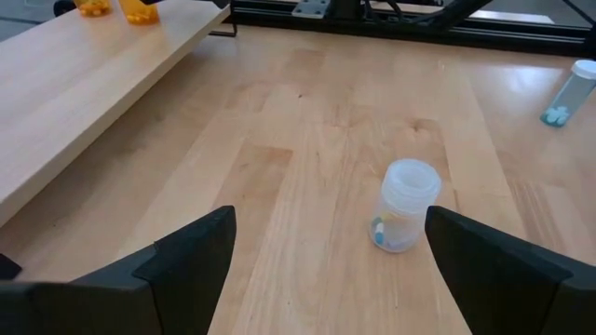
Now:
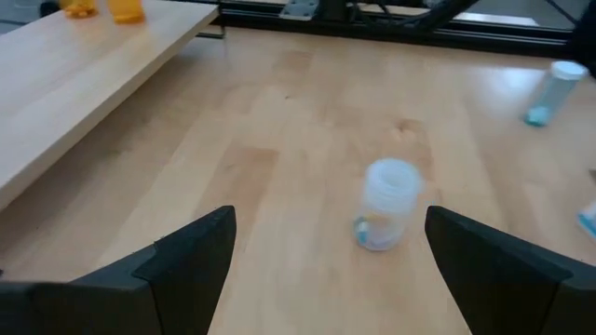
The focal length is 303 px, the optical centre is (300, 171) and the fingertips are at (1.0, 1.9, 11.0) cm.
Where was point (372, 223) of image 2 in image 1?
[389, 224]
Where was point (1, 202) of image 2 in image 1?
[17, 204]
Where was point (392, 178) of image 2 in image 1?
[410, 178]
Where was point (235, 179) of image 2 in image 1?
[249, 178]
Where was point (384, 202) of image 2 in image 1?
[401, 203]
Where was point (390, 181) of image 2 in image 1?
[408, 182]
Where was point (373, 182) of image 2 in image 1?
[390, 182]
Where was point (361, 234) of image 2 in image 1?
[378, 235]
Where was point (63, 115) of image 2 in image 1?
[80, 114]
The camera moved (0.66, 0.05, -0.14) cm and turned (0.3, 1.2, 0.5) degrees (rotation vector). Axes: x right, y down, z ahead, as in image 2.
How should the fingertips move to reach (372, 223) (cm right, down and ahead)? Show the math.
Match in image 1: (389, 224)
Lens distortion: small, but the point shifts too little to triangulate reliably
Depth ≈ 19.3 cm
Right of the camera = (x - centre x) × depth / focal length = (372 - 300) × 19.3 / 303 = 4.6 cm
Down from the camera = (y - centre y) × depth / focal length = (223 - 171) × 19.3 / 303 = 3.3 cm
Offset = (right, down, depth) - fingertips = (4.6, 3.3, 19.3) - (1.0, 1.9, 11.0) = (3.6, 1.4, 8.3) cm
Between the fingers? no
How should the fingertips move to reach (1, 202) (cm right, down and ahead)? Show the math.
Match in image 1: (17, 204)
Lens distortion: small
With the camera's turn undone = (17, 204) rotated by (-0.3, -1.2, -0.5) degrees = (5, 209)
Shift in y = 209 - 202 = 7 px, too small to triangulate
Depth ≈ 18.5 cm
Right of the camera ≈ -18.5 cm
Down from the camera ≈ 1.9 cm
Offset = (right, down, depth) - fingertips = (-18.5, 1.9, 18.5) - (1.0, 1.9, 11.0) = (-19.5, 0.0, 7.5) cm
Between the fingers? no
